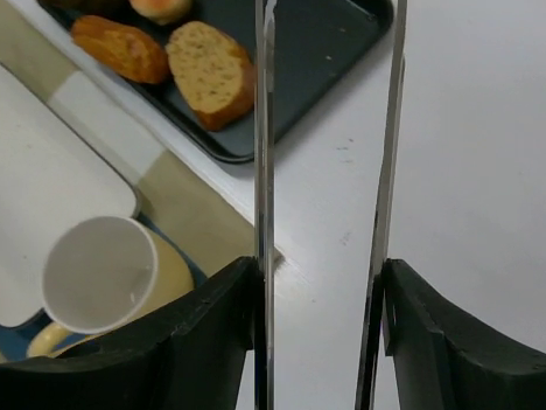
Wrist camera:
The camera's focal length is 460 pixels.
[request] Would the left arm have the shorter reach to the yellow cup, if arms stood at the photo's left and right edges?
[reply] yes
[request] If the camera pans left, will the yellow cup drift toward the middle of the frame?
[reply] yes
